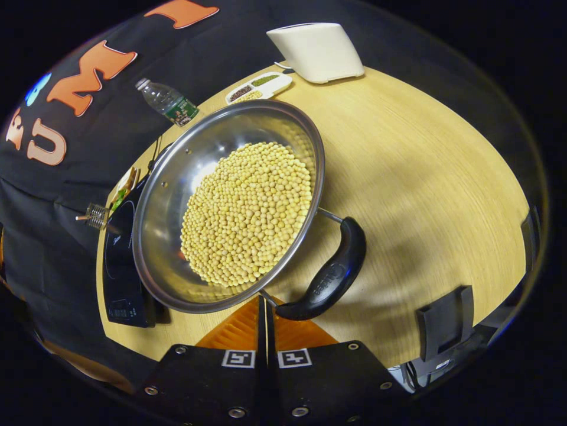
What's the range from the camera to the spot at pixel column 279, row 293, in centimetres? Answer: 16.3
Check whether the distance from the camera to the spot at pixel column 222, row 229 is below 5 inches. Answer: nope
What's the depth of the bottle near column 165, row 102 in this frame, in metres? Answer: 0.236
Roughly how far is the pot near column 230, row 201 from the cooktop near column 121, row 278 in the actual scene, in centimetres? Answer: 27.3
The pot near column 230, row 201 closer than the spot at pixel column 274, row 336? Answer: nope
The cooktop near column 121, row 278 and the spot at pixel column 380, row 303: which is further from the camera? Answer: cooktop near column 121, row 278
